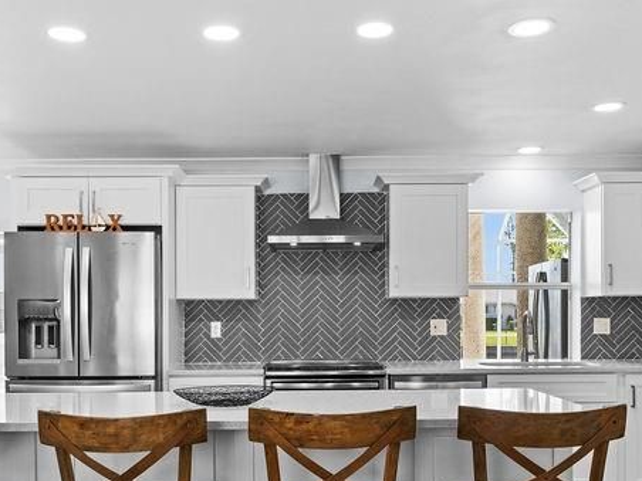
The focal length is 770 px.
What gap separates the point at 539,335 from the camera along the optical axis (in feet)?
19.1

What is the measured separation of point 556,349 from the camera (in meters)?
5.78

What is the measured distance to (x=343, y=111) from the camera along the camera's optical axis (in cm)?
450

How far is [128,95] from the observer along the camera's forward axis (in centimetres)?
414

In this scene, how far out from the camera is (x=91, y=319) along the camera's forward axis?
194 inches

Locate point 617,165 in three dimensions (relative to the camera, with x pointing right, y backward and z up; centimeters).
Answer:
(217, -582, 54)

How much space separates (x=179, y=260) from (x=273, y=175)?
1011 millimetres

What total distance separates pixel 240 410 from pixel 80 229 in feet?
8.55

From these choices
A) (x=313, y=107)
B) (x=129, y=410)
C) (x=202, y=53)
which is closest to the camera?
(x=129, y=410)

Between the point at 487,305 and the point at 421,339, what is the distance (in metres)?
0.62

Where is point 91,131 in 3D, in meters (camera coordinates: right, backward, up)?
(-1.43, -4.90, 0.67)

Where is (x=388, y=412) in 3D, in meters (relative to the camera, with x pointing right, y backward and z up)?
(0.20, -2.31, -0.52)

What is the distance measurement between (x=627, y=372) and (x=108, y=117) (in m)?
3.63

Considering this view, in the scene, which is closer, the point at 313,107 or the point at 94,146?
the point at 313,107

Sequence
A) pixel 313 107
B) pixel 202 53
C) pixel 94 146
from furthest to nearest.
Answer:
1. pixel 94 146
2. pixel 313 107
3. pixel 202 53

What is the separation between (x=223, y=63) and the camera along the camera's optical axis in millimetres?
3642

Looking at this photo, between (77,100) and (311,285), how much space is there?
2223mm

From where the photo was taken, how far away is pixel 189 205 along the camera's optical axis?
5.34 meters

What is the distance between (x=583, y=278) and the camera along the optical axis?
573 centimetres

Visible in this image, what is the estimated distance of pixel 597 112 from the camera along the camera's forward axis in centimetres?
464

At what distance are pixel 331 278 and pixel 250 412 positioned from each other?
346cm

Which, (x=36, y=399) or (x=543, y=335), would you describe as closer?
(x=36, y=399)

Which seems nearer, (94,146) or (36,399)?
(36,399)
